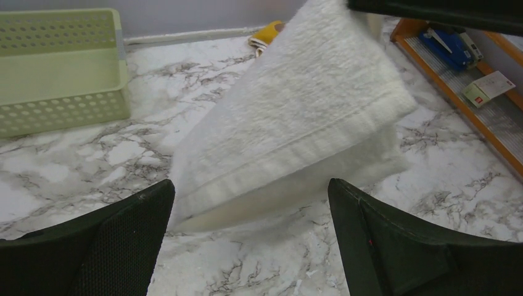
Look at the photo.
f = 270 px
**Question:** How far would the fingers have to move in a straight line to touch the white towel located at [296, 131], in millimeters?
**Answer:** Roughly 48 millimeters.

